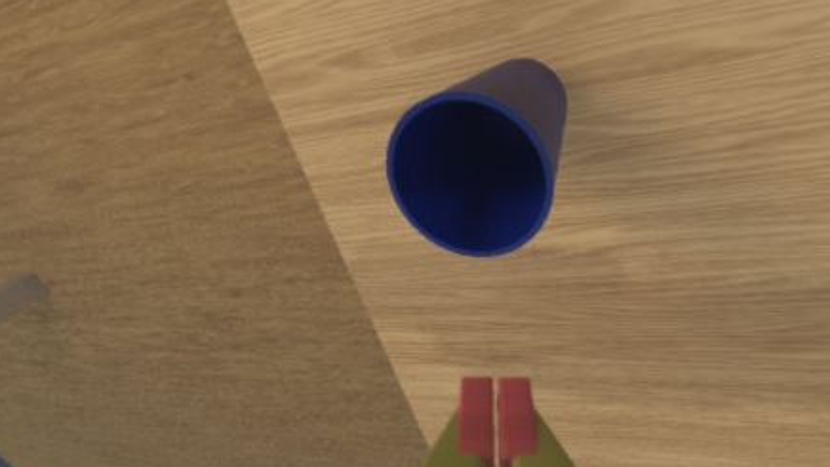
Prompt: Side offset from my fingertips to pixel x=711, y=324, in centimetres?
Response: Right by 14.5 centimetres

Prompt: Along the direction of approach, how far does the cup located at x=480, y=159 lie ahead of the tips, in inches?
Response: 7.0 inches

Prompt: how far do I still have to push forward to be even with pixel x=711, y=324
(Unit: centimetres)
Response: 19.7 centimetres

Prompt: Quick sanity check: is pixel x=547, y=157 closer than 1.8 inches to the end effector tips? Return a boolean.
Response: False

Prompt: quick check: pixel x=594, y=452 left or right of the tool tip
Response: Right

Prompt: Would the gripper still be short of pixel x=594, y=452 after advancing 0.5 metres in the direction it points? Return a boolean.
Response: False

